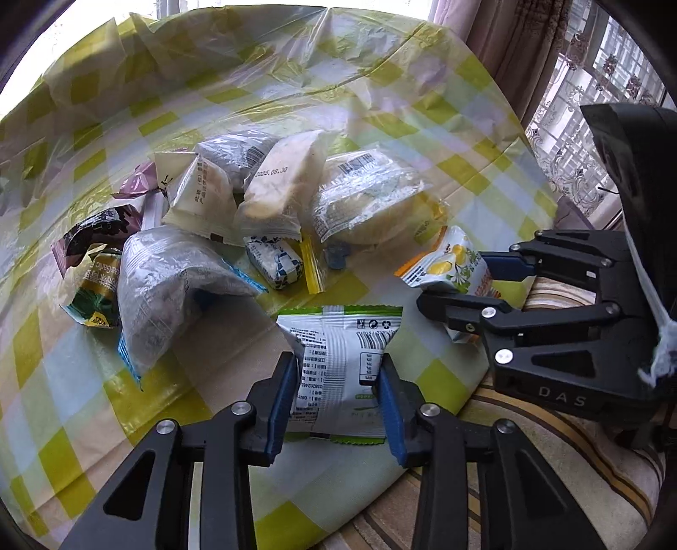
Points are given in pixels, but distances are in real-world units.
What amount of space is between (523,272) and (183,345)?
0.200 m

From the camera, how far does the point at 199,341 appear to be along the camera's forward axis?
0.128 m

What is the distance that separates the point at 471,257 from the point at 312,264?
0.302ft

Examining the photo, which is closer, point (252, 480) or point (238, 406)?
point (238, 406)

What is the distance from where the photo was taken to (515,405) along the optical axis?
0.117 metres

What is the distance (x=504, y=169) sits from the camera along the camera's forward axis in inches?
10.81

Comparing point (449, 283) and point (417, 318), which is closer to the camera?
point (449, 283)

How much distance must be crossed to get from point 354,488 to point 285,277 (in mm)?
118

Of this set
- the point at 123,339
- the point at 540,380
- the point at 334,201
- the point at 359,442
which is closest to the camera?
the point at 540,380

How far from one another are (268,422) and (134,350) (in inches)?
2.62

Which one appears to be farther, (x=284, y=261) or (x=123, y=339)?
(x=284, y=261)

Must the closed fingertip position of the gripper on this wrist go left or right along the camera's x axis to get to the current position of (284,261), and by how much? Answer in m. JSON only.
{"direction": "left", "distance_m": 0.027}

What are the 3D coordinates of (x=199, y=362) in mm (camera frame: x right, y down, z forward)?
(-72, 38, 122)

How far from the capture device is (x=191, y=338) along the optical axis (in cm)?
12.7

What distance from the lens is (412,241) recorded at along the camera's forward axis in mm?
180

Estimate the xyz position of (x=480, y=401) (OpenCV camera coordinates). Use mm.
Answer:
(92, 69, 136)

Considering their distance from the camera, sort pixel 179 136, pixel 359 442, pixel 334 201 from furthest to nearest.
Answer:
pixel 179 136
pixel 334 201
pixel 359 442

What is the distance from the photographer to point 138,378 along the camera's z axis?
8.4 cm

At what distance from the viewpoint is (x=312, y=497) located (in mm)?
99

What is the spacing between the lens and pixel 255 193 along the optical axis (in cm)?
13.7

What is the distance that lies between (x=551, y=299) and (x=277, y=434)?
234mm

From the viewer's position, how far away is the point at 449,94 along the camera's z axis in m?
0.289

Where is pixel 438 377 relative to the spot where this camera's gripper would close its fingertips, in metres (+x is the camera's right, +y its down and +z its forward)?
(0.061, 0.014, 0.006)

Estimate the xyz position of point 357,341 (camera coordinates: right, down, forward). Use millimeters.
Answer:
(10, 21, 108)

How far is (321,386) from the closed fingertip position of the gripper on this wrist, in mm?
30

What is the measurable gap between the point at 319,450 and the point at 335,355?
5.4 cm

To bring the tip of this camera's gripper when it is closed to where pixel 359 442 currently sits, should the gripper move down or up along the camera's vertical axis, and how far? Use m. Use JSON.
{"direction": "down", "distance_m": 0.039}
